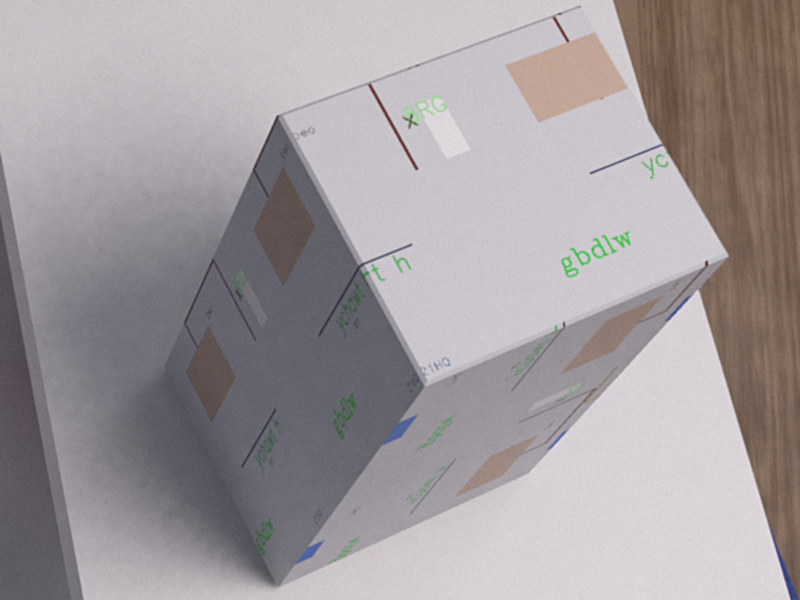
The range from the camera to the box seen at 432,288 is 0.46 m.
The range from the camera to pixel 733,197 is 2.34 m.
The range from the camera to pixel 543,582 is 0.59 m.
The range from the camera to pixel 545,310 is 0.46 m.
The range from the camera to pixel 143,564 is 0.56 m.
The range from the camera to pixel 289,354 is 0.51 m.
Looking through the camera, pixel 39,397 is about 0.58 m away.
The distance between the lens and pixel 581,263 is 0.47 m.
